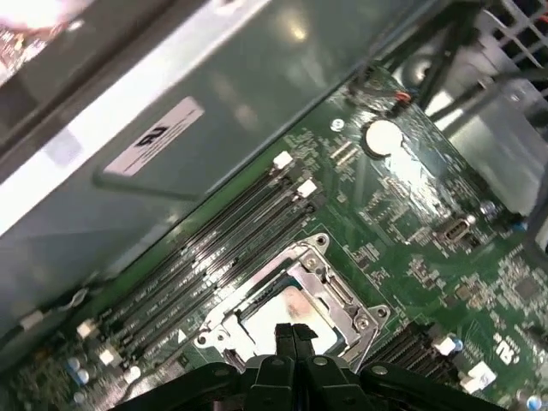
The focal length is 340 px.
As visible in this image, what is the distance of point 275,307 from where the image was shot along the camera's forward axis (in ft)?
0.639

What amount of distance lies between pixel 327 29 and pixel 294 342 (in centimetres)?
11.5

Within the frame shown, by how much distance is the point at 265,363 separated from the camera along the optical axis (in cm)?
10.8

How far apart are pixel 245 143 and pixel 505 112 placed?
168 millimetres

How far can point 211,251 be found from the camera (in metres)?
0.203

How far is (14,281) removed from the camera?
113 millimetres

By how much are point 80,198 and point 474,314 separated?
0.212 m

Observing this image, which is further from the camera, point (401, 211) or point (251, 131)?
point (401, 211)

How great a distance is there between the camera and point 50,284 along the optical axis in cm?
14.4

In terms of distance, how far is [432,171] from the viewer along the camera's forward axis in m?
0.199

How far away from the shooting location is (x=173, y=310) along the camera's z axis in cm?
20.4

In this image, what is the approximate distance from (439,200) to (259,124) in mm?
117

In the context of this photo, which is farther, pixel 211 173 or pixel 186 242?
pixel 186 242

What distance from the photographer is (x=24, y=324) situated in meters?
0.162

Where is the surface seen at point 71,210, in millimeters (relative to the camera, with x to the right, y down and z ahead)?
(-56, 0, 95)

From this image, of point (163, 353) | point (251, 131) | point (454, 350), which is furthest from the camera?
point (163, 353)

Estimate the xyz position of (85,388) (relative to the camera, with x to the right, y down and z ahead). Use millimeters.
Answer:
(-115, 111, 207)

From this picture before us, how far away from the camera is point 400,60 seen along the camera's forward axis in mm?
215

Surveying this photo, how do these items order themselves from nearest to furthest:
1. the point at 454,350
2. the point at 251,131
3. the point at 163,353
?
1. the point at 251,131
2. the point at 454,350
3. the point at 163,353

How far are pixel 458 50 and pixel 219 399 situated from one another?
0.744 ft

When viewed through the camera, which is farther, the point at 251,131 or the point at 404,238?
the point at 404,238

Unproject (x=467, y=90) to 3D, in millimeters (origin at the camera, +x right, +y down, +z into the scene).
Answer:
(124, -76, 214)

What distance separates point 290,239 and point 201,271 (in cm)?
5.7
